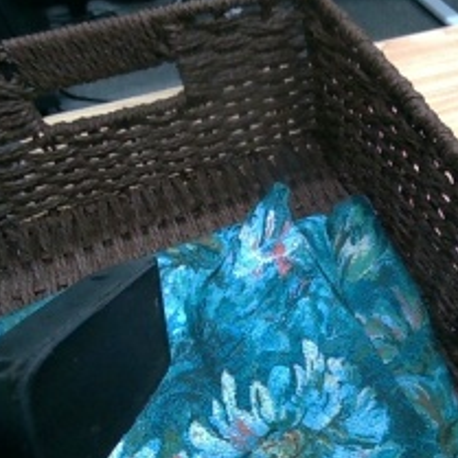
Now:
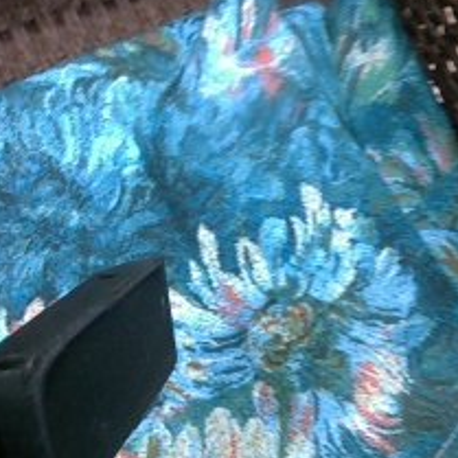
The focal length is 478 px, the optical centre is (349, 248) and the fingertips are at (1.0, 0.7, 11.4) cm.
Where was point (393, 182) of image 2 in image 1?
[375, 339]
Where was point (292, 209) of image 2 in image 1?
[295, 359]
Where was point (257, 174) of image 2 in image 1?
[270, 332]
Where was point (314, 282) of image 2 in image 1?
[307, 414]
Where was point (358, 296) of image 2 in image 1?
[341, 425]
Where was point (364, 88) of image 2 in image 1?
[353, 270]
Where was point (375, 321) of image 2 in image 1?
[354, 445]
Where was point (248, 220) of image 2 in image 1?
[261, 367]
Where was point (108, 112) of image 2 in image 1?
[168, 290]
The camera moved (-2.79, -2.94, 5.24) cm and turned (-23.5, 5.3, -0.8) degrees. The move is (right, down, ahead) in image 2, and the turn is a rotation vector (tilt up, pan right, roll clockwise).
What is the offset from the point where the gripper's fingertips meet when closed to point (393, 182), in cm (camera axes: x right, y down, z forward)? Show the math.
Match in image 1: (375, 339)
Lens distortion: small
Corrected for the turn = (375, 339) rotated by (23.5, -5.3, 0.8) degrees = (330, 140)
Disparity in x = 330 - 393 = -63 px
Pixels from centre = 330 - 349 = -19 px
Depth = (focal length × move right - pixels from centre × move ahead) / disparity = (478 × (-2.79) - (-19) × 5.24) / (-63) = (-1333.62 - (-99.56)) / (-63) = -1234.06 / (-63) = 19.6 cm
Right of the camera = (x - centre x) × depth / focal length = (393 - 349) × 19.6 / 478 = 1.8 cm
Down from the camera = (y - centre y) × depth / focal length = (182 - 248) × 19.6 / 478 = -2.7 cm
From the fingertips = (right, down, depth) - fingertips = (1.8, -2.7, 19.6) - (1.0, 0.7, 11.4) = (0.8, -3.4, 8.2) cm
Is that point where the fingertips would close? no
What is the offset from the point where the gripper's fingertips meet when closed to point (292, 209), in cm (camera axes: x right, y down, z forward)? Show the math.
Match in image 1: (295, 359)
Lens distortion: small
Corrected for the turn = (295, 359) rotated by (23.5, -5.3, 0.8) degrees = (250, 159)
Disparity in y = 159 - 209 = -50 px
Pixels from centre = 159 - 248 = -89 px
Depth = (focal length × move down - pixels from centre × move ahead) / disparity = (478 × (-2.94) - (-89) × 5.24) / (-50) = (-1405.32 - (-466.36)) / (-50) = -938.96 / (-50) = 18.8 cm
Right of the camera = (x - centre x) × depth / focal length = (292 - 349) × 18.8 / 478 = -2.2 cm
Down from the camera = (y - centre y) × depth / focal length = (209 - 248) × 18.8 / 478 = -1.5 cm
From the fingertips = (right, down, depth) - fingertips = (-2.2, -1.5, 18.8) - (1.0, 0.7, 11.4) = (-3.2, -2.2, 7.4) cm
Is that point where the fingertips would close? no
